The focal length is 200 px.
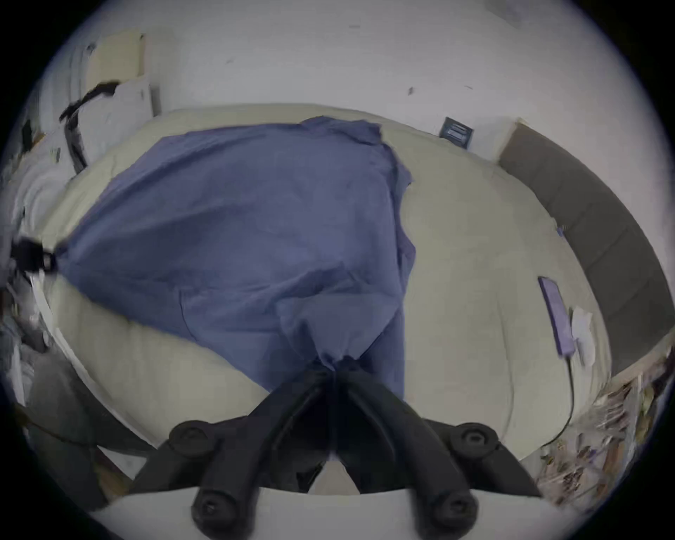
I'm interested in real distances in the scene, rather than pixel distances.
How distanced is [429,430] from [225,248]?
0.207 metres

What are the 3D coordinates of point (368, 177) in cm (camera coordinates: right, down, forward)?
(4.8, -14.3, 28.3)

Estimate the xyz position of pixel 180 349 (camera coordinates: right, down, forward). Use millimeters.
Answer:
(-131, 66, 124)

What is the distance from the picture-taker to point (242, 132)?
35.0 centimetres

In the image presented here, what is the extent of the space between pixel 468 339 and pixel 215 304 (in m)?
0.242

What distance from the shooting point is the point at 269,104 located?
0.650 m

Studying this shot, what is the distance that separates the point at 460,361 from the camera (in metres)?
0.157

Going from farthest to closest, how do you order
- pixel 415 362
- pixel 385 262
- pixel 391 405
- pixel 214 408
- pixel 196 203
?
pixel 196 203, pixel 385 262, pixel 415 362, pixel 214 408, pixel 391 405

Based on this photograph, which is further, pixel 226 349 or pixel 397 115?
pixel 397 115

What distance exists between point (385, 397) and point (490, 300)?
0.737ft

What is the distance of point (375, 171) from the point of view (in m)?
0.297

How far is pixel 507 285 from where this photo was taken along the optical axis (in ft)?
0.737

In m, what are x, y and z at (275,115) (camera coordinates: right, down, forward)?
(-0.199, -0.497, 0.496)

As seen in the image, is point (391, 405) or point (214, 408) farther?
point (214, 408)

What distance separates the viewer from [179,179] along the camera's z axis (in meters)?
0.236

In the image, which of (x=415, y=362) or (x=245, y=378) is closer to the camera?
(x=245, y=378)

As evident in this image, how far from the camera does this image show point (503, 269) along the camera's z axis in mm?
242

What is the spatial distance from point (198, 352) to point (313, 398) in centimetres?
11.7

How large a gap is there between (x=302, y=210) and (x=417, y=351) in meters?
0.192

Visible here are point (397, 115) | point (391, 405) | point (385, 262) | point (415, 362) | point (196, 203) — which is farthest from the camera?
point (397, 115)

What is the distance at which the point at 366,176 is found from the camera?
0.931 ft

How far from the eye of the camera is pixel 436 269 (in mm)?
217

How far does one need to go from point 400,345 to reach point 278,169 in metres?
0.287
